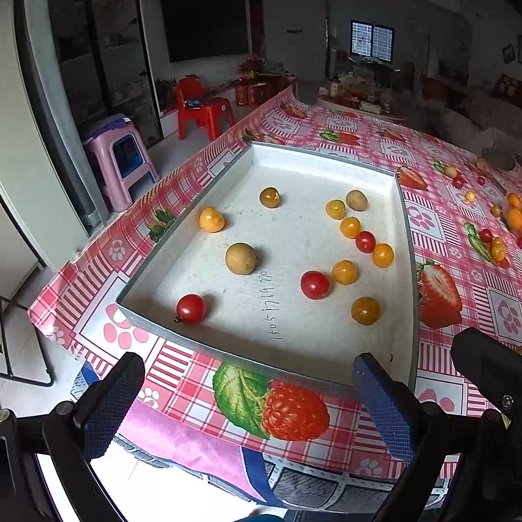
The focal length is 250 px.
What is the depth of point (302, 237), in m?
0.244
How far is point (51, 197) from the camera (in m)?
0.853
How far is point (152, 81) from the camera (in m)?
1.393
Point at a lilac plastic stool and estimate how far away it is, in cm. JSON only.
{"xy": [120, 159], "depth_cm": 122.6}
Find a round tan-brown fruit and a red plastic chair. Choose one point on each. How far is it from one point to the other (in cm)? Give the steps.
Round tan-brown fruit: at (241, 259), depth ≈ 19.8 cm
Red plastic chair: at (204, 109), depth ≈ 161.2 cm
Difference across the image ≈ 134.2 cm
Depth difference = 161.2 − 19.8 = 141.4 cm
Total distance = √(difference across the image² + depth difference²) = √(134.2² + 141.4²) = 194.9 cm
